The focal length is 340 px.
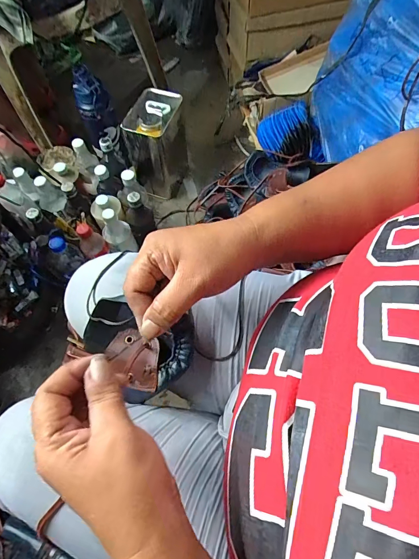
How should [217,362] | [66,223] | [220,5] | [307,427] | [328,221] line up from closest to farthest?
[307,427], [328,221], [217,362], [66,223], [220,5]

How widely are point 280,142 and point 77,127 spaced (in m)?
0.690

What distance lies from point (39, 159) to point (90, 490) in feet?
3.268

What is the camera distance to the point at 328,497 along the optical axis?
147 millimetres

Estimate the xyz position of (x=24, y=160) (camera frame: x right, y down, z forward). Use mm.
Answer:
(-506, -324, 917)

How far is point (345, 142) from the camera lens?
2.090ft

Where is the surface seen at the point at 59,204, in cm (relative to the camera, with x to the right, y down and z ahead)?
(-38.0, -19.0, 85.0)

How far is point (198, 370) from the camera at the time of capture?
365 millimetres

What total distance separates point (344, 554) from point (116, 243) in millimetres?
746

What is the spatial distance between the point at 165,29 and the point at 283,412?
1511mm

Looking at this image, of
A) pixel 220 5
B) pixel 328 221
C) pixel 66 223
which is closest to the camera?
pixel 328 221

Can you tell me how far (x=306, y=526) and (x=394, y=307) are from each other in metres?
0.109

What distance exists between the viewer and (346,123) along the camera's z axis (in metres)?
0.630

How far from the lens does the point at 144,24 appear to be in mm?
876

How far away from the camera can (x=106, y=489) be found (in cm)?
18.4

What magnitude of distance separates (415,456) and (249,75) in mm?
1059

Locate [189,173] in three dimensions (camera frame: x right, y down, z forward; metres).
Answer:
(-0.059, -0.321, 1.017)

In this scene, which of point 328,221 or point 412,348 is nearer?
point 412,348

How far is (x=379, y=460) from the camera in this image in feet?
0.459

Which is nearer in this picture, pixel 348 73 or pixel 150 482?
pixel 150 482

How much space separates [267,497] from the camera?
0.667 ft

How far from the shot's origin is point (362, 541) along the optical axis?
0.428 feet

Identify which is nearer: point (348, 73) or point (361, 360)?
point (361, 360)
